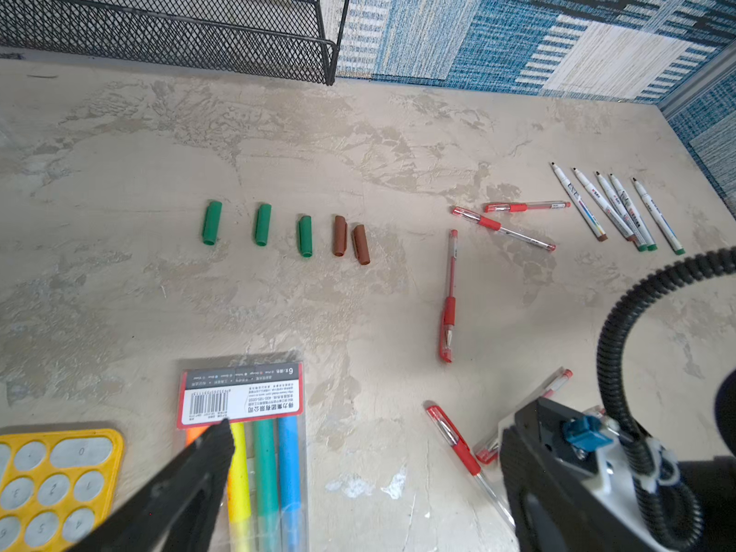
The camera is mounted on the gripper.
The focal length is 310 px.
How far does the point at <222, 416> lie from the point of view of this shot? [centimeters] 23.5 cm
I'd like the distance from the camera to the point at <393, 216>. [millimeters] 365 mm
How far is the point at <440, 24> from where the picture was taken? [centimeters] 42.3 cm
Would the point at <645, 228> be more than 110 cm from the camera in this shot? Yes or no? no
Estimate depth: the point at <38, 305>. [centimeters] 24.8 cm
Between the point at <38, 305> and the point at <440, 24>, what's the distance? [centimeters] 53.6 cm
